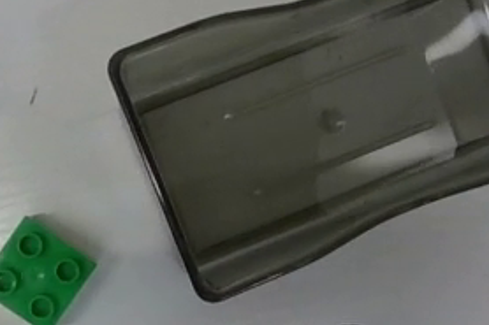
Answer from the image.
Horizontal centring requires the bright green brick at (37, 274) to move toward the right.
The vertical direction in the picture that takes the bright green brick at (37, 274) to the smoky grey tray at (372, 101) is up.
Since the smoky grey tray at (372, 101) won't move, the bright green brick at (37, 274) must go to the right in the image to meet it.
